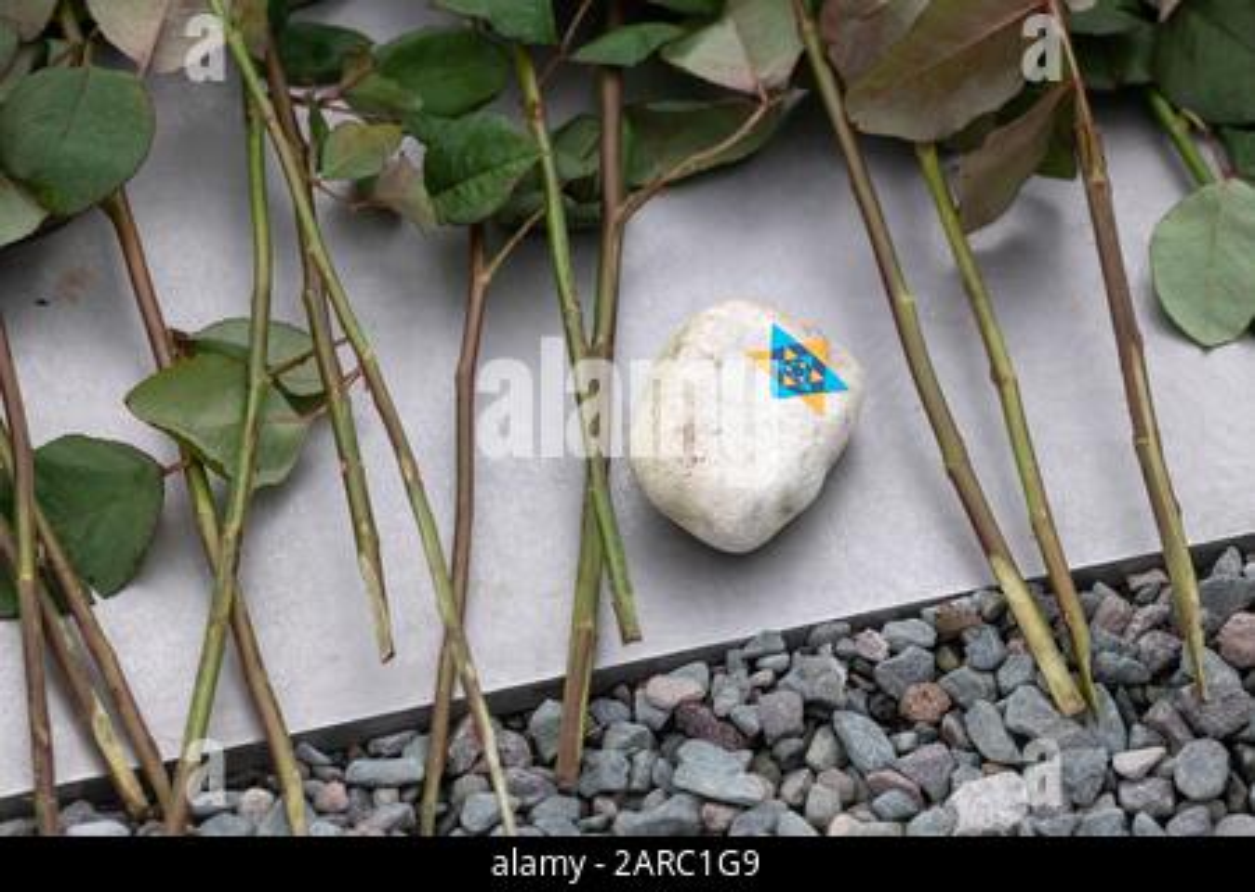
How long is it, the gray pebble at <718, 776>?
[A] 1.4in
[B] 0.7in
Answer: [A]
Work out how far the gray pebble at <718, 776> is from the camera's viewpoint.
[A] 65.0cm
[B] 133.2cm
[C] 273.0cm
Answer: [B]
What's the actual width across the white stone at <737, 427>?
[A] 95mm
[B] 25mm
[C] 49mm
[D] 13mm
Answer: [A]
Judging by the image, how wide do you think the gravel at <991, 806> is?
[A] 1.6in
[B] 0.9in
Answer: [B]
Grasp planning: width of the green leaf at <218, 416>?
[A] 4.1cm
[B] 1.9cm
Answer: [A]
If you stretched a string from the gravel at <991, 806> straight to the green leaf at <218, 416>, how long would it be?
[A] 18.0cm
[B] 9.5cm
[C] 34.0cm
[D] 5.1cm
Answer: [C]
